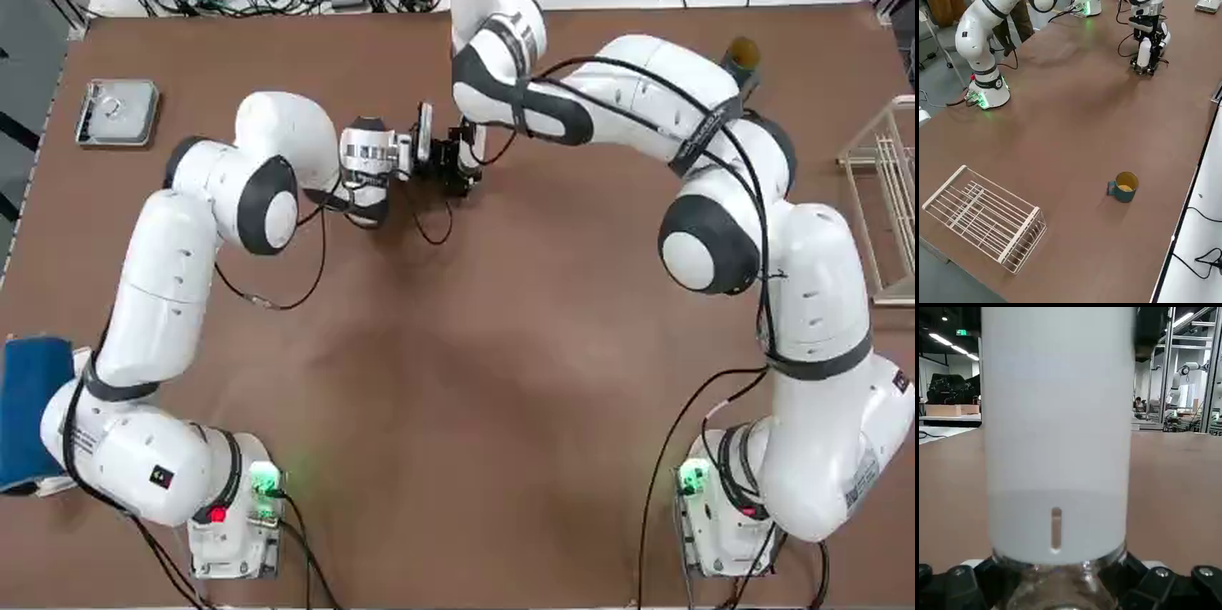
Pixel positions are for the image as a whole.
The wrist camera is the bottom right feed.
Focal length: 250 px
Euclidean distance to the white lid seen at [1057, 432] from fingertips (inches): 4
